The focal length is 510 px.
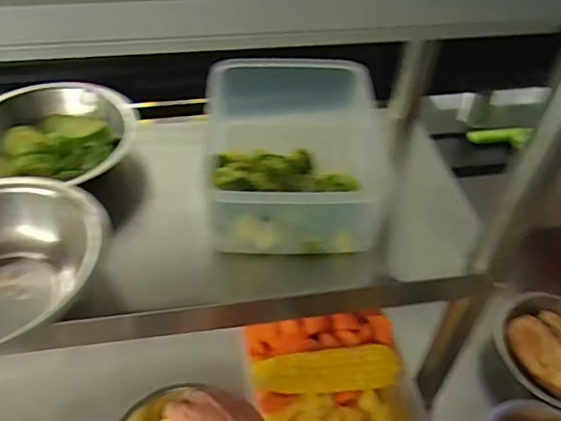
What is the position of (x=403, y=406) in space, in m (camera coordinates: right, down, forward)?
(0.152, 0.243, 0.628)

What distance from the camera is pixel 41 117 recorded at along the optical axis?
1.842ft

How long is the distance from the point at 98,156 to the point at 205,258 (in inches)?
6.64

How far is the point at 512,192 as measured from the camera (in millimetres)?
414

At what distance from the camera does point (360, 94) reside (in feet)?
1.859

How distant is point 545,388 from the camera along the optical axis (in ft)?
2.169

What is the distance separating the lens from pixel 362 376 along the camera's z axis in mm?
588

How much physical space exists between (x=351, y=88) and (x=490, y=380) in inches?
18.86

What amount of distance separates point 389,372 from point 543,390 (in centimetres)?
22.1

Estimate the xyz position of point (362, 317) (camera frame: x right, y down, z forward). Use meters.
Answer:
(0.107, 0.140, 0.659)

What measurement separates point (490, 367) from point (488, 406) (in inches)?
2.19

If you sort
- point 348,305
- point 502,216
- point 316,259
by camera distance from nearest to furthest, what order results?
point 502,216 < point 316,259 < point 348,305

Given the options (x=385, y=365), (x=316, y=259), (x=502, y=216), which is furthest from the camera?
(x=385, y=365)

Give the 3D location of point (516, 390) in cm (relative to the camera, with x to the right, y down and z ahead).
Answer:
(33.3, 25.5, 71.4)

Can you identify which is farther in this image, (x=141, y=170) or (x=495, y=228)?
(x=141, y=170)

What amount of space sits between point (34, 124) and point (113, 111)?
0.090 meters

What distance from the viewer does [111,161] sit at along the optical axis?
0.518m

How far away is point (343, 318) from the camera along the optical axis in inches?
25.73

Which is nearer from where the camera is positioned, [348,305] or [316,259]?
[316,259]

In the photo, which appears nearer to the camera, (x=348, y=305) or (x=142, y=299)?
(x=142, y=299)

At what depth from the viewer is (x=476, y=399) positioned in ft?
2.451

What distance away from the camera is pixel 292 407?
62.6cm

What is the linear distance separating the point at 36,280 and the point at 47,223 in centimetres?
5.4
